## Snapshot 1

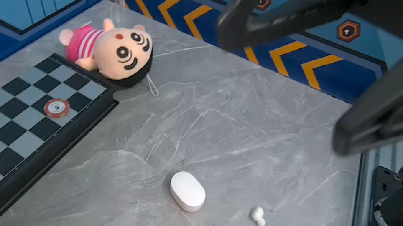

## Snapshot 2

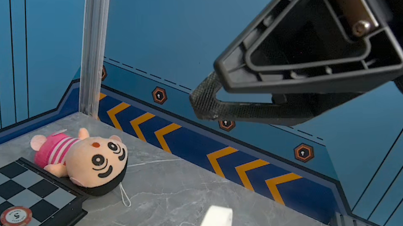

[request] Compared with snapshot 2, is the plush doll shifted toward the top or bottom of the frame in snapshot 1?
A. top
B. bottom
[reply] A.
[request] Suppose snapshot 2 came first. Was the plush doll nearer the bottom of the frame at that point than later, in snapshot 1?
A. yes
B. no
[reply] A.
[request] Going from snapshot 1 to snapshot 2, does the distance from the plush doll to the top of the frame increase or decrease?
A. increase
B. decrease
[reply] A.
